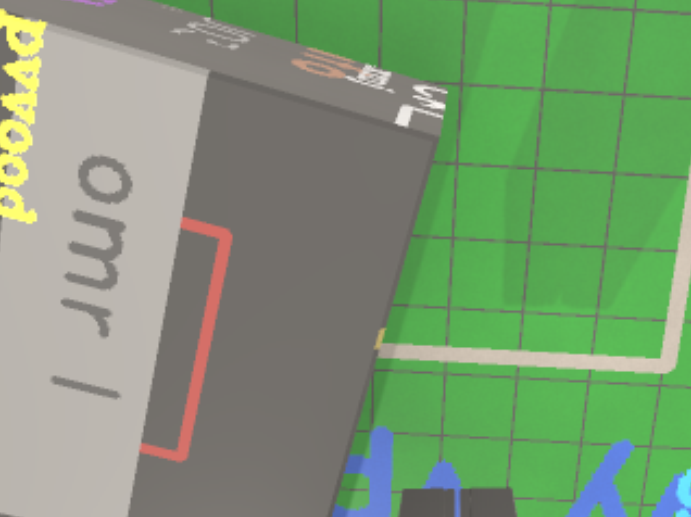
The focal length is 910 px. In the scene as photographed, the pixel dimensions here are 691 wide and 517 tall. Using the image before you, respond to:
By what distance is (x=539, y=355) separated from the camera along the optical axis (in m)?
0.181

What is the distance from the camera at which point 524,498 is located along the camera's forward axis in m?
0.194

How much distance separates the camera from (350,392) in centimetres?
14.5

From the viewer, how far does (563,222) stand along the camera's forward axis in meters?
0.170

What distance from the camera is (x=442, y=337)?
0.182 m

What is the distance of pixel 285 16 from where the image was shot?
16.4 cm

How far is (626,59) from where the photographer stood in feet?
0.518

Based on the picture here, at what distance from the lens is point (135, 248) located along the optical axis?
0.141 meters
